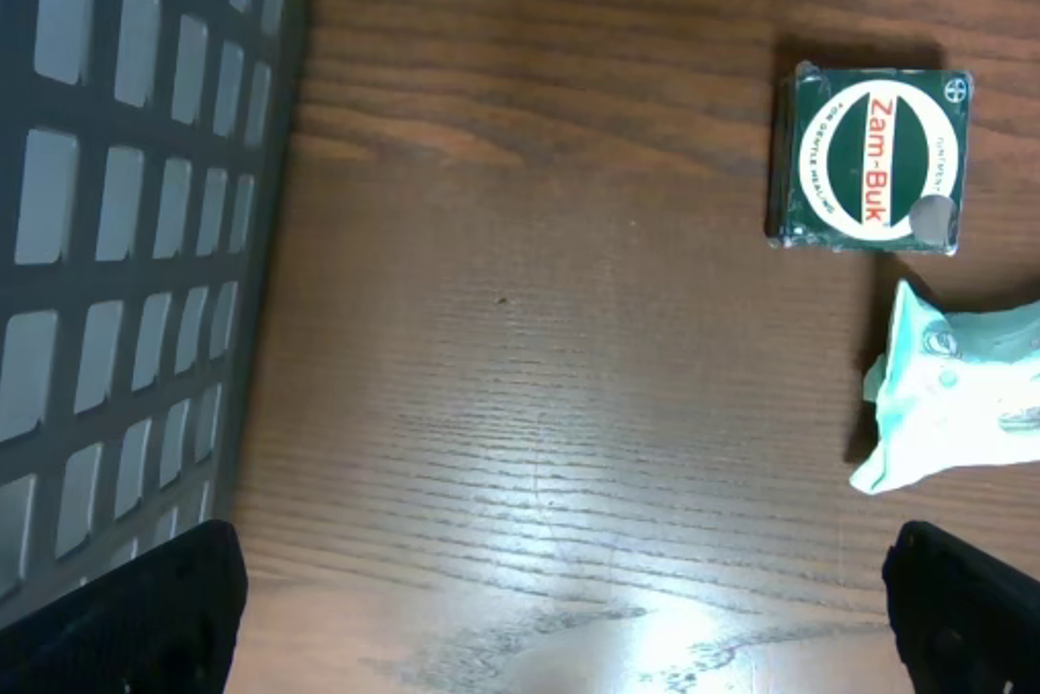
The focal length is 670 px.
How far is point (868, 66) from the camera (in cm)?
25.3
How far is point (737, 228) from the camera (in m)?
0.26
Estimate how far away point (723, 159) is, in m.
0.26
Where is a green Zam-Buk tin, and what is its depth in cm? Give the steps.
Position in the image: (870, 132)
Opposite edges: (774, 153), (965, 162)
Apparent span = √((965 − 774)² + (162 − 153)²) = 191 px
Real span ≈ 6.5 cm
Depth = focal length × real span / apparent span = 670 × 6.5 / 191 = 22.8 cm
